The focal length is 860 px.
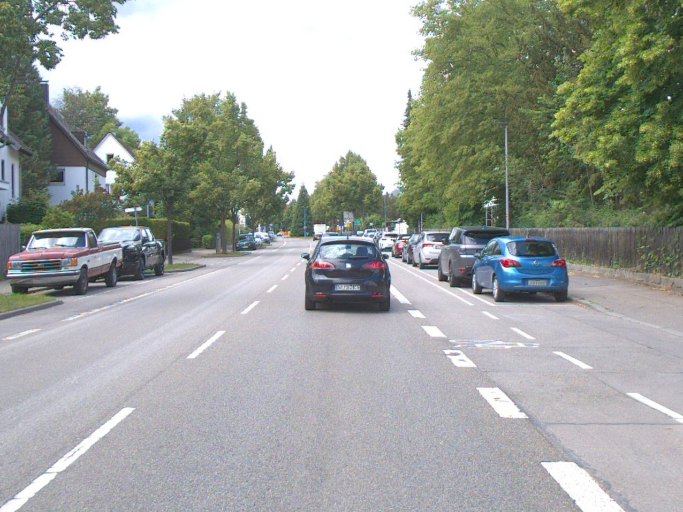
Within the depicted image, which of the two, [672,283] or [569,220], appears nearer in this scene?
[672,283]

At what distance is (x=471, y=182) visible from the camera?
135ft

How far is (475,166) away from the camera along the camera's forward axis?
41.8 m

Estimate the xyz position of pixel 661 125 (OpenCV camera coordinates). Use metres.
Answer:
(7.31, -2.85, 19.54)

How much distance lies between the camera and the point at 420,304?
746 inches

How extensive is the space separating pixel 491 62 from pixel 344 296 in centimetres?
3118

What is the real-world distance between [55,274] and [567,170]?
23.0 meters

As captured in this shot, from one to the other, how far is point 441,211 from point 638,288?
157 feet

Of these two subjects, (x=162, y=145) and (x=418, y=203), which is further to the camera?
(x=418, y=203)

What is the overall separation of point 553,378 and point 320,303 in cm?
796

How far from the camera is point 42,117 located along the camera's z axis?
2145 inches

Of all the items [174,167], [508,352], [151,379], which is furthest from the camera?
[174,167]

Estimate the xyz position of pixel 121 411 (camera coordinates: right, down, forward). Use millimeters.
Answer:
(-1896, 1280, 7553)

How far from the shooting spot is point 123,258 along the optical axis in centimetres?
2923

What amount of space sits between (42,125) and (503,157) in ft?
93.8

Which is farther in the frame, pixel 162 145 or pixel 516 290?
pixel 162 145

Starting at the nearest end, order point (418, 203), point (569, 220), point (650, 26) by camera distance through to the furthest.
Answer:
point (650, 26) < point (569, 220) < point (418, 203)

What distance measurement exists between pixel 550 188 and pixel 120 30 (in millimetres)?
23081

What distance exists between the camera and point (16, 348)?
40.6ft

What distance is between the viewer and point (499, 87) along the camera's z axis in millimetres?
41181

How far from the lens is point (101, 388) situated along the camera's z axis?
28.9 ft

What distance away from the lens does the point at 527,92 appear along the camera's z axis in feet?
127

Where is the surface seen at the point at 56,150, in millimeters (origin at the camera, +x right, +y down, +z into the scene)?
(-18848, -6691, 57429)
